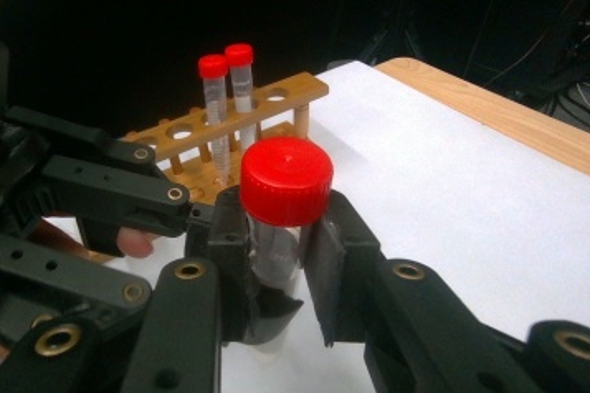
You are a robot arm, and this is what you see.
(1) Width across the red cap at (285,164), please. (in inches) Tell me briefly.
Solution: In reality, the red cap at (285,164) is 0.7 inches wide.
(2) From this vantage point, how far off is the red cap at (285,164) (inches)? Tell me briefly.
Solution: The red cap at (285,164) sits 2.8 inches from the camera.
